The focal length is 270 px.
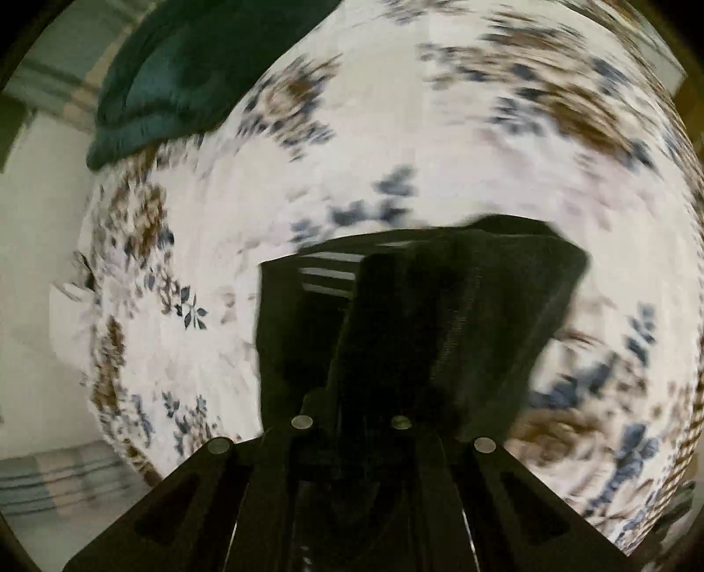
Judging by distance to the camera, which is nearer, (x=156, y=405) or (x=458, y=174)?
(x=458, y=174)

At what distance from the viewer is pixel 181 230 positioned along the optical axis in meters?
0.38

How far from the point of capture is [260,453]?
6.2 centimetres

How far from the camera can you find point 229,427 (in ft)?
1.12

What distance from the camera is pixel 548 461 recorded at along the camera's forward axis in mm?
200

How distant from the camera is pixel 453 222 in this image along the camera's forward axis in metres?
0.26

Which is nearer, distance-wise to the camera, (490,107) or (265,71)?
(490,107)

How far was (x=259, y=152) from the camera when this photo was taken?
349 mm

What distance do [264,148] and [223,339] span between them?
0.29 metres

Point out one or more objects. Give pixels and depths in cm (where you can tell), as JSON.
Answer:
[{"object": "black cloth", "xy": [462, 317]}, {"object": "bed", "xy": [396, 132], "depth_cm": 29.1}, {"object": "dark green blanket", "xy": [198, 66]}]

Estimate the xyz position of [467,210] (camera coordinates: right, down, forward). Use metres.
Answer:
(0.125, -0.093, 0.261)

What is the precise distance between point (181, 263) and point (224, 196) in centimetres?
13.0

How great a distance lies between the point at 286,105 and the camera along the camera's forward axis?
0.35 meters

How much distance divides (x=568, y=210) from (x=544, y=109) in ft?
0.51

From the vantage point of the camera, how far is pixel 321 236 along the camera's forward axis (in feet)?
1.02

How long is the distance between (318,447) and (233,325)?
0.30 metres

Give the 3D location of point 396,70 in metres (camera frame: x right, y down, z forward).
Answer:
(0.070, -0.341, 0.296)

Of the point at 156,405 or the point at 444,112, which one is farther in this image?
the point at 156,405
